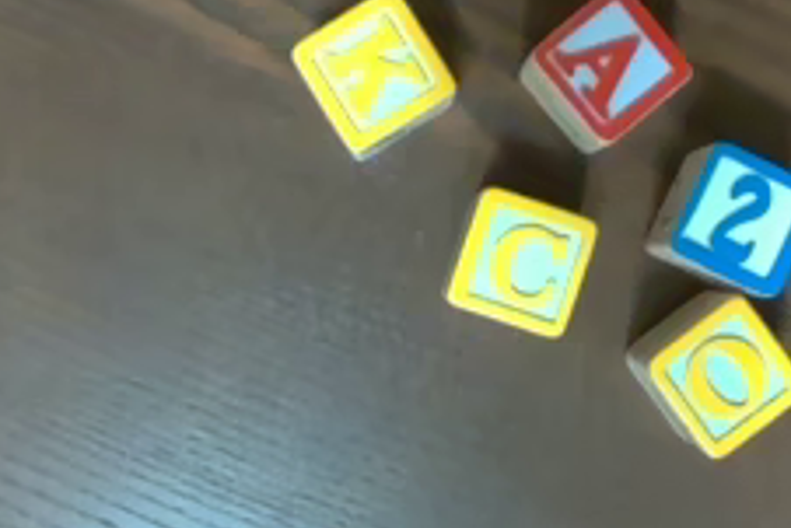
The depth at the yellow block located at x=372, y=64 is twenty-seven centimetres.
From the image, the width of the yellow block located at x=372, y=64 is estimated at three centimetres.
